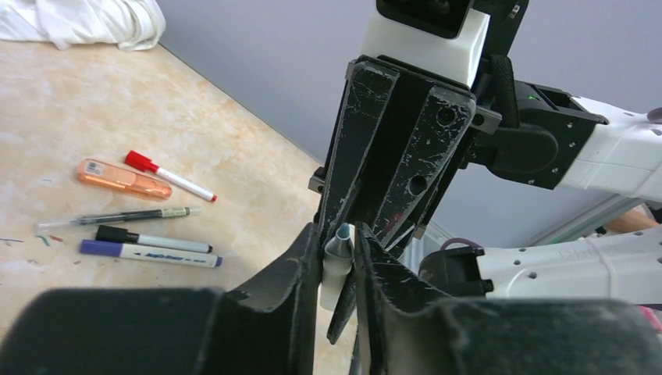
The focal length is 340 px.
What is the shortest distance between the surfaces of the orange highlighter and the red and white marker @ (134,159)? 1.6 cm
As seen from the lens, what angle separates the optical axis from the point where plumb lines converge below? 57°
